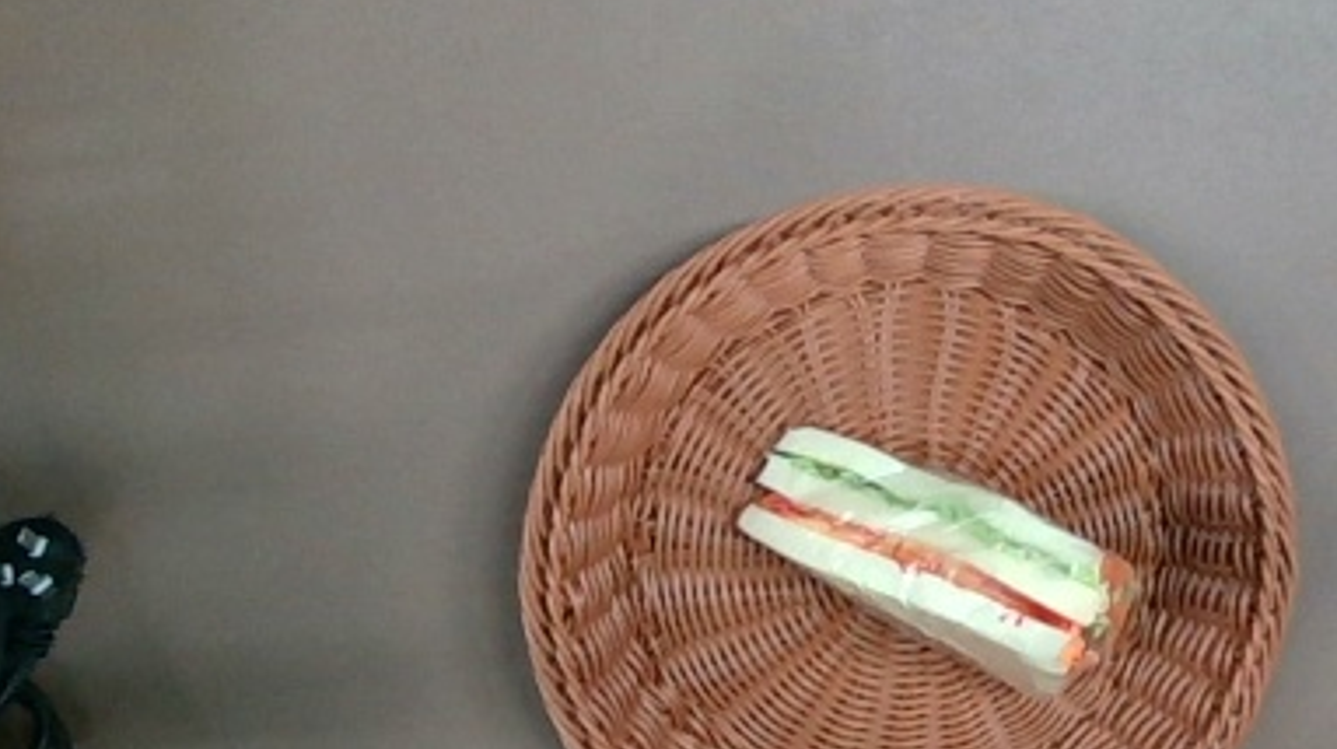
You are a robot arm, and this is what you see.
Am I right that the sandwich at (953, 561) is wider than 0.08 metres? no
